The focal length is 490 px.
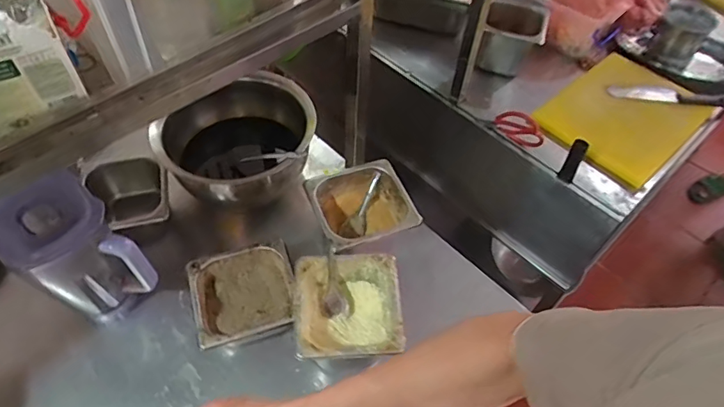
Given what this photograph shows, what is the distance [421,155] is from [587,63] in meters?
0.561

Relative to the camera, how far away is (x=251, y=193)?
95.6 cm

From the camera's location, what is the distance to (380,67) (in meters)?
1.341

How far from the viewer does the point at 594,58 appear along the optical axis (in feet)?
5.085

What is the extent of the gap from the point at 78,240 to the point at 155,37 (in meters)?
0.324

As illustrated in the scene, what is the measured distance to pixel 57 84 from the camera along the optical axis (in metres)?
0.521

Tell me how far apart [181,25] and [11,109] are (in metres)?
0.210

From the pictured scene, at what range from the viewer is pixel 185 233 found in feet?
3.380

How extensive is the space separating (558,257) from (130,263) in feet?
3.376

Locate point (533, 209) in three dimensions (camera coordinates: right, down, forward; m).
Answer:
(0.433, 0.015, 1.240)

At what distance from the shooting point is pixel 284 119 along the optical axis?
1.068 meters

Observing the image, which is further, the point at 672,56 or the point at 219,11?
the point at 672,56

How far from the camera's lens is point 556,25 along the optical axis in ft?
4.656

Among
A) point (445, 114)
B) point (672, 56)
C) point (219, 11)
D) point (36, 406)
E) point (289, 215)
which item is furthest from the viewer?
point (672, 56)

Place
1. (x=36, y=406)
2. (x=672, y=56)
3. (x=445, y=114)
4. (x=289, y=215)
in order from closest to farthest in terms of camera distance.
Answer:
(x=36, y=406) → (x=289, y=215) → (x=445, y=114) → (x=672, y=56)

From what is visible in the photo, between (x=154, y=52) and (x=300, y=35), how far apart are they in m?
0.235

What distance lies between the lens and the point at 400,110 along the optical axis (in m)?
1.392

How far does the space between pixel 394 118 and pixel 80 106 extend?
976mm

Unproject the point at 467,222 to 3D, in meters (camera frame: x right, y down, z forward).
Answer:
(0.315, 0.057, 1.472)

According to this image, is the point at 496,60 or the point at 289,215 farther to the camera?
the point at 496,60

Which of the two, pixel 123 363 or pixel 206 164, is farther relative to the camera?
pixel 206 164

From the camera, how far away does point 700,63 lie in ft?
5.265

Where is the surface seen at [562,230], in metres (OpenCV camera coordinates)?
(0.500, 0.068, 1.224)
